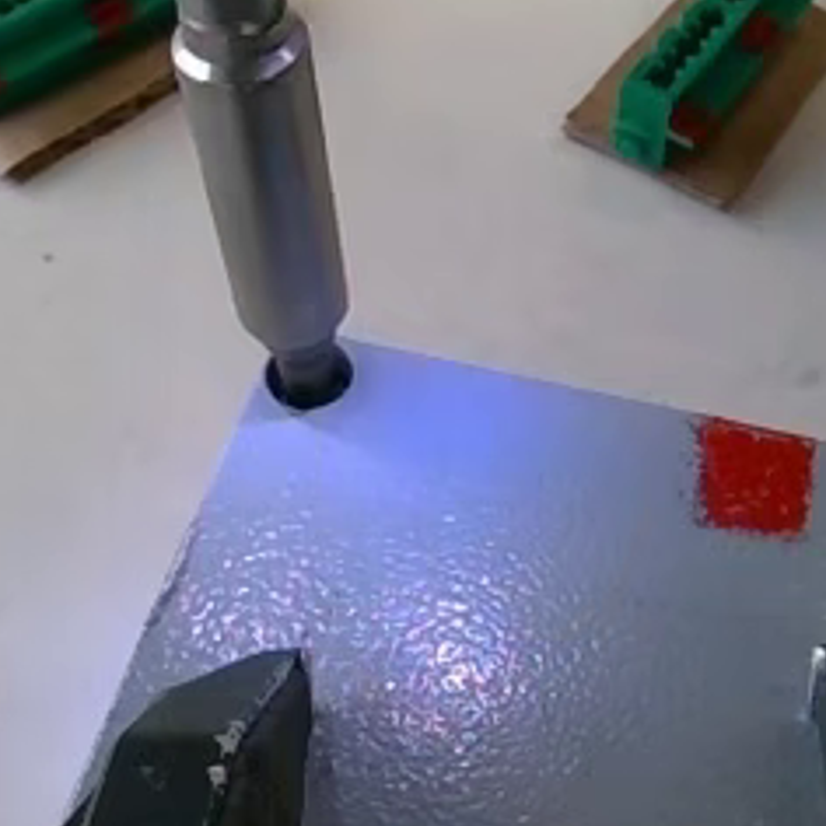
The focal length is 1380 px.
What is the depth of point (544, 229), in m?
0.198
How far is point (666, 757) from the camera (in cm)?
10.1
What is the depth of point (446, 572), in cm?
10.8
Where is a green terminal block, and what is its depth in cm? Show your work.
Location: (687, 85)
Edge pixels: (692, 4), (761, 63)
Size in the image = sqrt((761 - 692)**2 + (63 - 4)**2) = 91 px
Real size ~ 1.3 cm
Depth = focal length * real size / size in the image = 1380 * 1.3 / 91 = 19.7 cm
